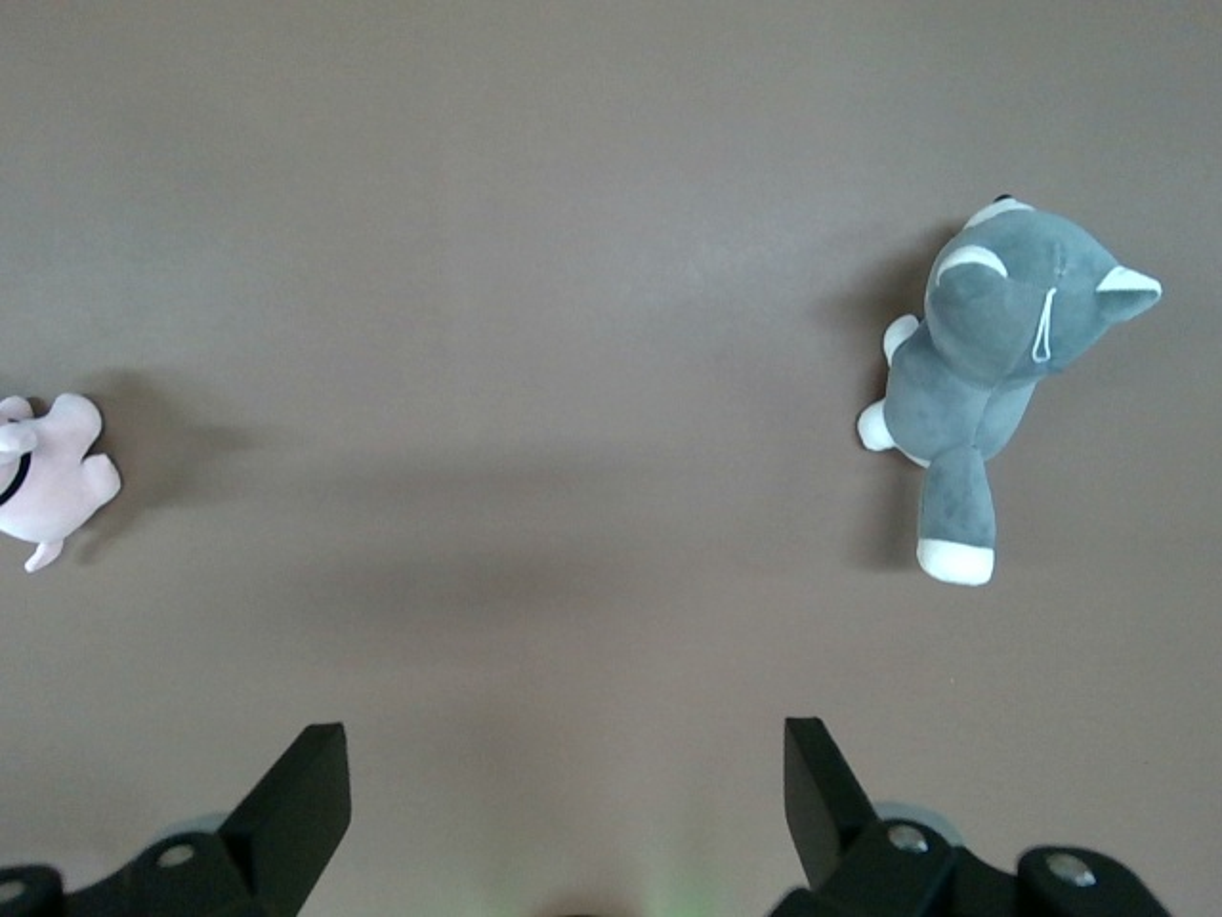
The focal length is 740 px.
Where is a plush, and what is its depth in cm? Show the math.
Position in the image: (58, 488)
Endpoints: (60, 396), (60, 551)
Span in the image = 551 − 396 = 155 px
Actual span ≈ 13.3 cm
Depth = focal length × actual span / span in the image = 740 × 13.3 / 155 = 63.5 cm
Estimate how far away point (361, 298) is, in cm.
61.1
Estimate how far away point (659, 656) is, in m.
0.657
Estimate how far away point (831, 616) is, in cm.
64.9
